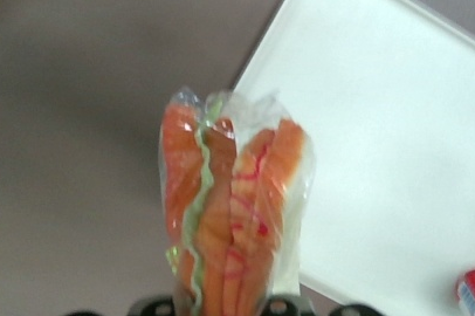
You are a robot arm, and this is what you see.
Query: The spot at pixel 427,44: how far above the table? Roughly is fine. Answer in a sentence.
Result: Measured up from the table, the spot at pixel 427,44 is at 0 cm.
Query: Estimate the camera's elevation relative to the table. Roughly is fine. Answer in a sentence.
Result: The camera is 37 cm above the table.
